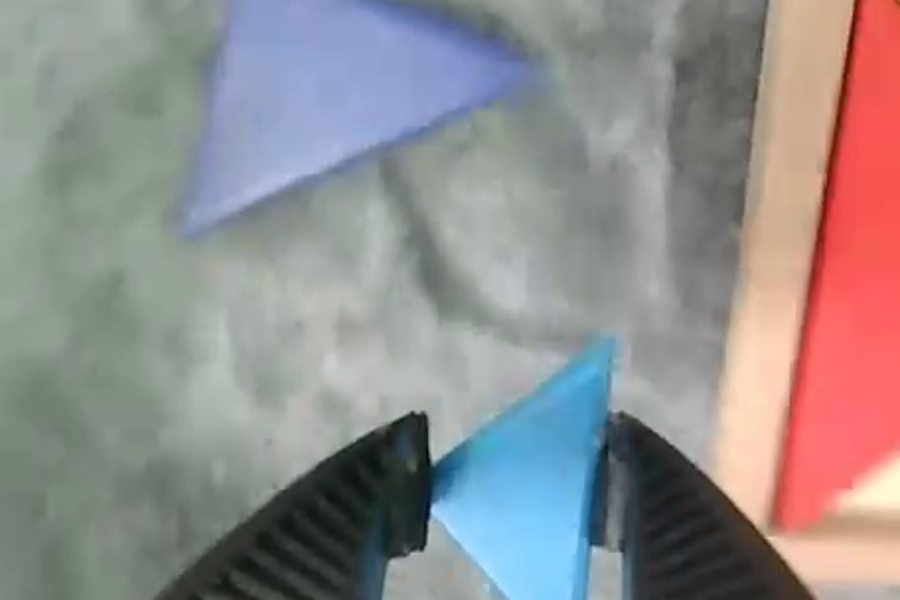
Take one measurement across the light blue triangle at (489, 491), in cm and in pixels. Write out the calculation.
Physical size: about 2.3 cm
Opposite edges: (432, 485), (595, 503)
Apparent size = sqrt((595 - 432)^2 + (503 - 485)^2) = 164 px
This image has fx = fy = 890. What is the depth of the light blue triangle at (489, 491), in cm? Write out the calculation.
Distance = focal length * physical size / apparent size = 890 * 2.3 / 164 = 12.5 cm
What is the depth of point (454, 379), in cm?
16.5
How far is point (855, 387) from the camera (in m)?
0.151
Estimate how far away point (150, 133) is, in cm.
14.9
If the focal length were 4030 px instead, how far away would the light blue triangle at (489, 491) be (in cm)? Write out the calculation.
Distance = focal length * physical size / apparent size = 4030 * 2.3 / 164 = 56.5 cm
